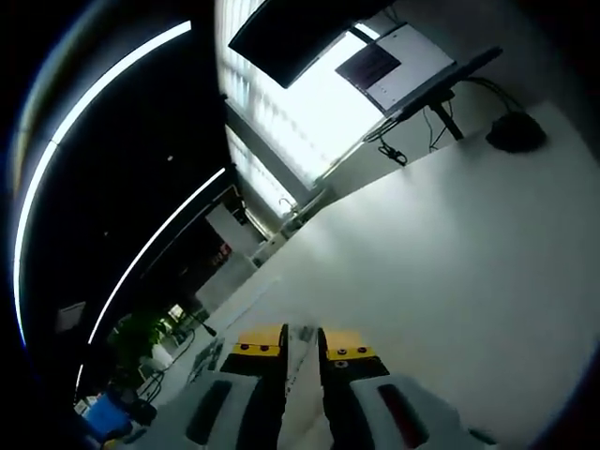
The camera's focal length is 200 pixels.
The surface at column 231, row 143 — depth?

Along the camera's viewing axis, the surface at column 231, row 143 is 3.27 meters out.

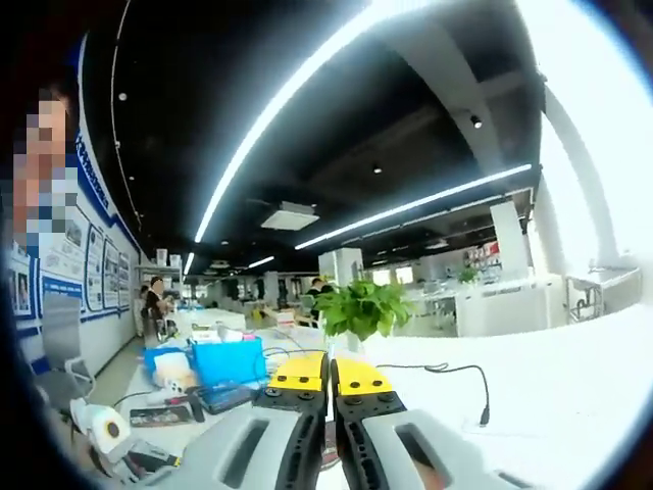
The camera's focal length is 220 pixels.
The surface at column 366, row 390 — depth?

Along the camera's viewing axis, the surface at column 366, row 390 is 0.07 meters out.

